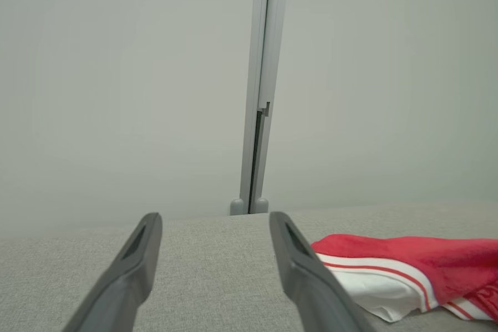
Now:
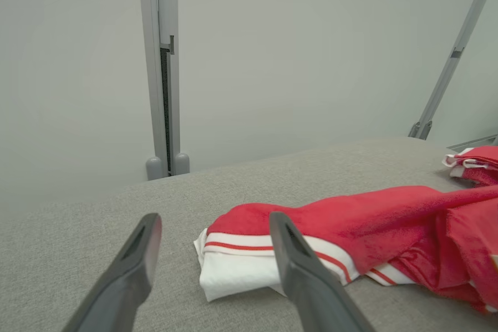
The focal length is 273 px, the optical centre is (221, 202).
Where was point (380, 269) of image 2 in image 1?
[458, 303]
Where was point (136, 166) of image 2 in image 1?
[221, 204]
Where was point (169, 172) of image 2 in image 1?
[249, 212]
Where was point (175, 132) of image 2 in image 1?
[260, 179]
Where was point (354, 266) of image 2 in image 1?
[433, 293]
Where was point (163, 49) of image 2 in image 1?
[259, 112]
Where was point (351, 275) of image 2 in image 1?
[431, 302]
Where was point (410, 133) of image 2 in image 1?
out of view
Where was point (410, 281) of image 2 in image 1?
[487, 317]
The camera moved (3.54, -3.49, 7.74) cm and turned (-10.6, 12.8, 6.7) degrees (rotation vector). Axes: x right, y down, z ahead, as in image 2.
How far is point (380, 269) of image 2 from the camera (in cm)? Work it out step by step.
Same point in image 1: (458, 303)
Lens distortion: too large to triangulate
Depth by eye: about 22.8 cm
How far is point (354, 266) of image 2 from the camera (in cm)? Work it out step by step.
Same point in image 1: (433, 293)
Lens distortion: too large to triangulate
Depth by eye: about 20.4 cm
